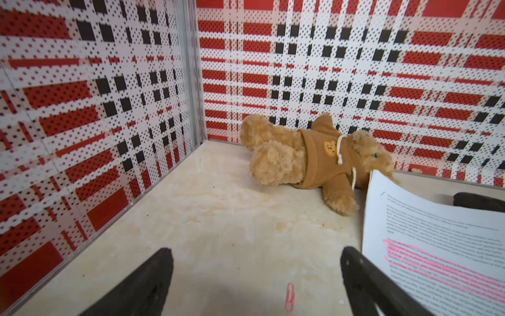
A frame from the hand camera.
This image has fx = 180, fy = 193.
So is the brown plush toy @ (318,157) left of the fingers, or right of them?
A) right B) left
A

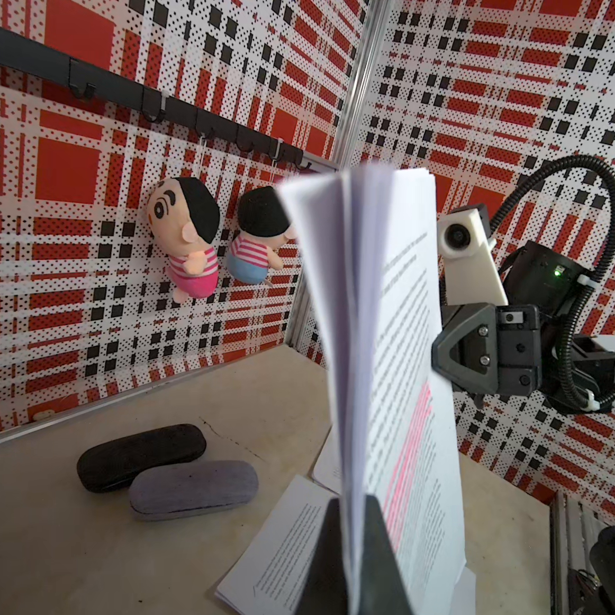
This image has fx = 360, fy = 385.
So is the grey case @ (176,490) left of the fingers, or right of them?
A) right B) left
B

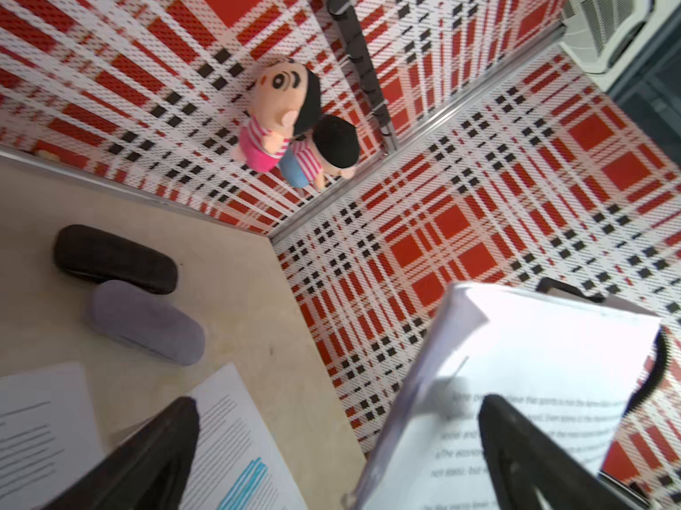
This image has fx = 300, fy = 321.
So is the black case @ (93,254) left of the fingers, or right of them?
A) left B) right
A

